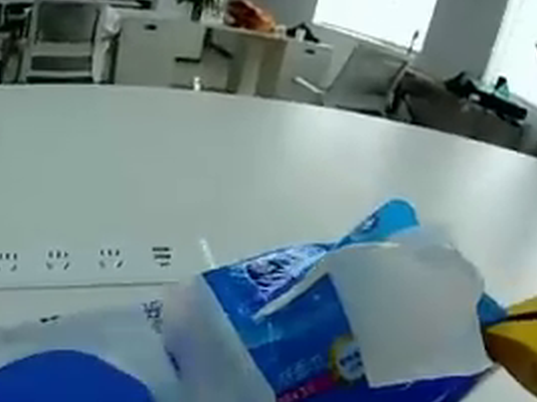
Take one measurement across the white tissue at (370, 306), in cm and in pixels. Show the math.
True size ~ 4.5 cm
Edges: (363, 244), (381, 386)
Size in the image = sqrt((381 - 363)**2 + (386 - 244)**2) = 143 px
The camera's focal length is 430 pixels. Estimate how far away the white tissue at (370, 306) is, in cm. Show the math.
Depth = focal length * true size / size in the image = 430 * 4.5 / 143 = 13.5 cm
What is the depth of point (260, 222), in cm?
42.2
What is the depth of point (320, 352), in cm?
12.2
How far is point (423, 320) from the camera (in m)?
0.132
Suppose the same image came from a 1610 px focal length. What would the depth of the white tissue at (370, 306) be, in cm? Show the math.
Depth = focal length * true size / size in the image = 1610 * 4.5 / 143 = 50.7 cm
